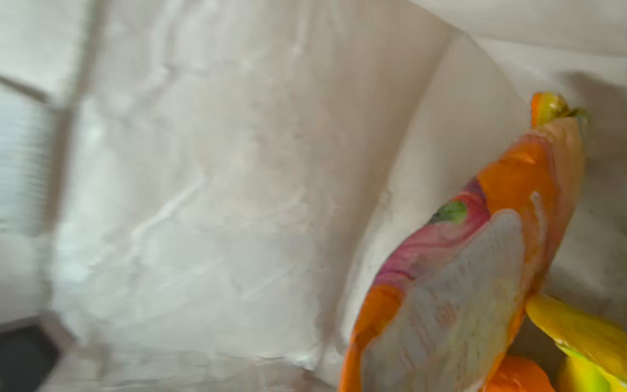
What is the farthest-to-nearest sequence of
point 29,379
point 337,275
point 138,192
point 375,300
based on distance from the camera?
point 337,275 → point 29,379 → point 138,192 → point 375,300

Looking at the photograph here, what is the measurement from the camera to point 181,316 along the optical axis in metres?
0.158

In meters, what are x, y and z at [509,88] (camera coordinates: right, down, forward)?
(0.087, -0.045, 0.173)

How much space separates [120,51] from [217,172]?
0.040 meters

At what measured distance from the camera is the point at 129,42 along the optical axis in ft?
0.309

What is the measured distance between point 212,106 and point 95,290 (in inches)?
2.84

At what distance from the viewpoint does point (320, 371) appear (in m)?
0.215

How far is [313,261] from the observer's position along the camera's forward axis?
0.168 metres

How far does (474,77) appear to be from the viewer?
167 mm

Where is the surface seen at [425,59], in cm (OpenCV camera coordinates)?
(4.2, -4.8, 15.1)

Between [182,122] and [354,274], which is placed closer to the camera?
[182,122]

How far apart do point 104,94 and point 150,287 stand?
6.8cm

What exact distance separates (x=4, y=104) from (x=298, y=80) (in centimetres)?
6.8

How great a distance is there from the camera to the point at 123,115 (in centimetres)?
10.4

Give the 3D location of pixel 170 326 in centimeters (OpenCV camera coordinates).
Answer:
(-5.3, 4.6, 16.0)

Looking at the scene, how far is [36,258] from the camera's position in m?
0.129

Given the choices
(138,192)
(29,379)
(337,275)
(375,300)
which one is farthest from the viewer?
(337,275)

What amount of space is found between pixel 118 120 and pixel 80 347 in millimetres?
92

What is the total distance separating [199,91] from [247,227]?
0.161 ft

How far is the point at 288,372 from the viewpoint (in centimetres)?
20.1

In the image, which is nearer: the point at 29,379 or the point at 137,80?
the point at 137,80

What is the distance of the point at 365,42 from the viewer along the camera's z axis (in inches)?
4.95
